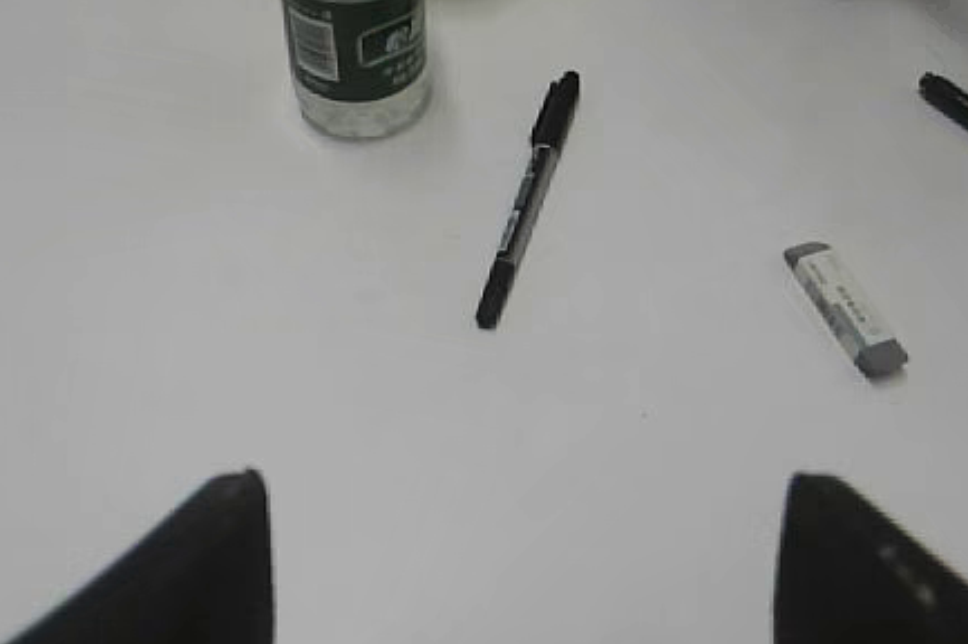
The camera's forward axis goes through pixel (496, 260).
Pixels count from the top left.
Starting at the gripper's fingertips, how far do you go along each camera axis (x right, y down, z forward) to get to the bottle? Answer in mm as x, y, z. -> (-57, -127, 298)
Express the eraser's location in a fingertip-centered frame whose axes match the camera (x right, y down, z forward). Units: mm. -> (130, -12, 298)
